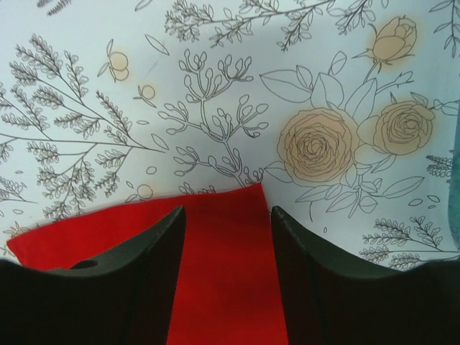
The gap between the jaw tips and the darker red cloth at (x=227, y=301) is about 0.06 m.
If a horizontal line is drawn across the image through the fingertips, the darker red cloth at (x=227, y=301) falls below it.
